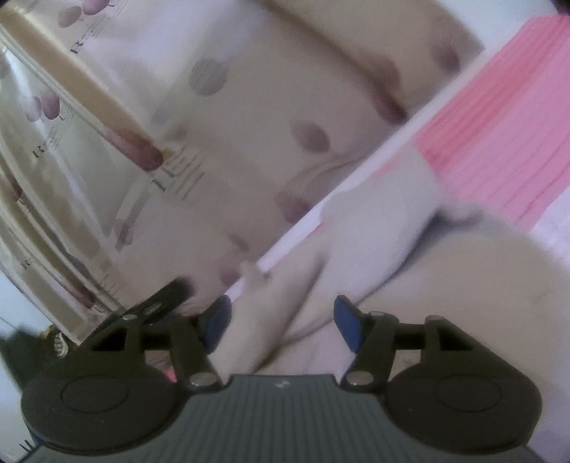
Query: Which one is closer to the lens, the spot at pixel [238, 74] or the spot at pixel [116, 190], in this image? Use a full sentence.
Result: Comparing the spot at pixel [238, 74] with the spot at pixel [116, 190], the nearer to the camera is the spot at pixel [238, 74].
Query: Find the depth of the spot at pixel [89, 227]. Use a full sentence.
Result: Seen from the camera, the spot at pixel [89, 227] lies at a depth of 0.600 meters.
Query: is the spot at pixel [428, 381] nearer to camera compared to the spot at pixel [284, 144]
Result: yes
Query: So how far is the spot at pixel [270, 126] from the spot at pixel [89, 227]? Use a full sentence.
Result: As the crow flies, the spot at pixel [270, 126] to the spot at pixel [89, 227] is 0.574 meters.
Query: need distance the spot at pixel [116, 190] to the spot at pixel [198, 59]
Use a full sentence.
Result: A string stretched from the spot at pixel [116, 190] to the spot at pixel [198, 59] would measure 0.374 meters.
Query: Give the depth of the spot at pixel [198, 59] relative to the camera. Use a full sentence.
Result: The camera depth at the spot at pixel [198, 59] is 0.404 meters.
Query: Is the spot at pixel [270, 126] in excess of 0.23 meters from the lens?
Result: yes
